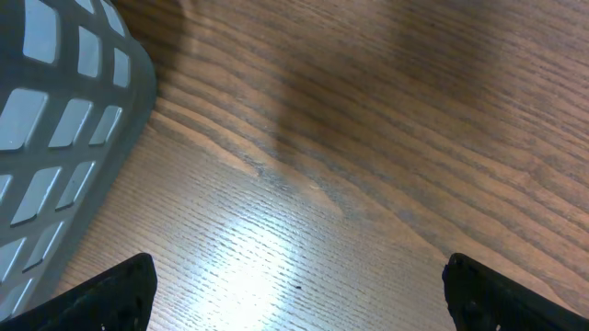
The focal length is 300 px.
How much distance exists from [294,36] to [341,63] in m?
0.03

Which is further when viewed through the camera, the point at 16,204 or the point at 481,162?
the point at 481,162

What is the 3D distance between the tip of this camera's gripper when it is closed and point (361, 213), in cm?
10.3

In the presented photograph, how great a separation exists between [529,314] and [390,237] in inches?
5.07

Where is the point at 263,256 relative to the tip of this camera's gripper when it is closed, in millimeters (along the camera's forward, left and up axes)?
(101, 21, -26)

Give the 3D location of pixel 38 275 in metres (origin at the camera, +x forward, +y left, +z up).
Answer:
(0.162, 0.142, -0.060)

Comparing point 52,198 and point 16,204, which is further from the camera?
point 52,198

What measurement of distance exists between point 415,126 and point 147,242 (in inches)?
7.56

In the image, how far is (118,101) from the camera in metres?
0.14

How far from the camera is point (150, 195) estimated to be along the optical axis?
0.20 m

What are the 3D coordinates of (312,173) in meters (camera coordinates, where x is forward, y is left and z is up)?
(0.190, -0.010, -0.005)

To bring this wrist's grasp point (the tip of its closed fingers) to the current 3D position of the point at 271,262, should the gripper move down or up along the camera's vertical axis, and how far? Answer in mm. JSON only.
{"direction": "down", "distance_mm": 30}

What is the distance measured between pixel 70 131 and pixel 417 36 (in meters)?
0.19

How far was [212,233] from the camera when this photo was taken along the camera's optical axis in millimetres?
199

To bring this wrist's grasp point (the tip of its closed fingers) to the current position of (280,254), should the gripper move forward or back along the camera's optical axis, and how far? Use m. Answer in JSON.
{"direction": "forward", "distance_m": 0.100}

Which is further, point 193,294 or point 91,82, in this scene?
point 193,294

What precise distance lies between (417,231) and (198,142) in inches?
5.96

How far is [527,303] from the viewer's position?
63 millimetres

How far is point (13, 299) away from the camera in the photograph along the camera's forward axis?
15.1 cm

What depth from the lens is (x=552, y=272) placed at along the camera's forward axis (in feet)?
0.59

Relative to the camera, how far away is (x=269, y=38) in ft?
0.62

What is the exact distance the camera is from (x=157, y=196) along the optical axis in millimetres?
201

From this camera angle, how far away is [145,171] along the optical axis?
20.0cm

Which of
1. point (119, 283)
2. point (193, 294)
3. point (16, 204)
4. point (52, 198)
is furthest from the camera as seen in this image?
point (193, 294)

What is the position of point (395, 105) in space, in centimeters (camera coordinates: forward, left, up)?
(18.4, -6.0, 3.8)

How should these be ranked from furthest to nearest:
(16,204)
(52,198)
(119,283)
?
(52,198) > (16,204) > (119,283)

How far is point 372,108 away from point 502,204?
0.325 feet
